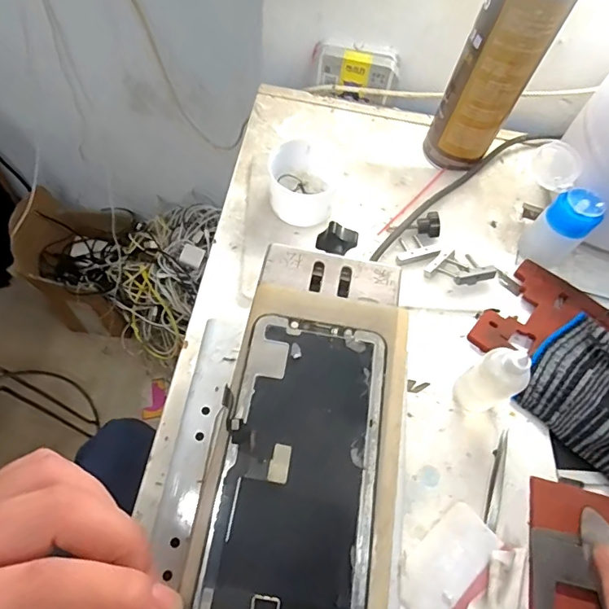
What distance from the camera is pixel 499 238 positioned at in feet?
1.508

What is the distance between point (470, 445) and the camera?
36.8cm

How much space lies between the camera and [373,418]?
0.211 m

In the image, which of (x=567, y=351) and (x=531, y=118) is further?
(x=531, y=118)

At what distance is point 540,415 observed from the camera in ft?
1.230

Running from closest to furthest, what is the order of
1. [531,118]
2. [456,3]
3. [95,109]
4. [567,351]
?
[567,351] → [456,3] → [531,118] → [95,109]

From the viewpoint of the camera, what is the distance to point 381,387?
219mm

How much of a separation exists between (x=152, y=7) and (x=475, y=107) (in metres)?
0.479

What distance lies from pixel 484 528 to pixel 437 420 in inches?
3.22

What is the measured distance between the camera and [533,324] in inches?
16.21

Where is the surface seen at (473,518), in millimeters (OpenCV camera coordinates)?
(124, 157, 339)

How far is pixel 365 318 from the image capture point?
0.237 meters

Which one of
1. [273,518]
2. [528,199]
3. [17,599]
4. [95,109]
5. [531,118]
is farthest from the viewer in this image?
[95,109]

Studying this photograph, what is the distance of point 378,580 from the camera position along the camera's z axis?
0.184 meters

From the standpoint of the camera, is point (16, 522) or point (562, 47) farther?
point (562, 47)

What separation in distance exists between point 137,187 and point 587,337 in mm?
937

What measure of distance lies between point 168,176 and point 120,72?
0.250 metres

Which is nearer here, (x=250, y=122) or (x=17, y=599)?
(x=17, y=599)

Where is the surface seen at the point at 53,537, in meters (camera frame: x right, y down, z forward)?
(-0.087, 0.081, 0.160)

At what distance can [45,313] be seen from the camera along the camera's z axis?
1226 mm

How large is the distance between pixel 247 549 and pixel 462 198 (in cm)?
39.7

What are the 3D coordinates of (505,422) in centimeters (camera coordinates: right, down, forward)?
(16.3, 9.6, 37.6)

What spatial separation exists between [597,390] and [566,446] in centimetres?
5.2
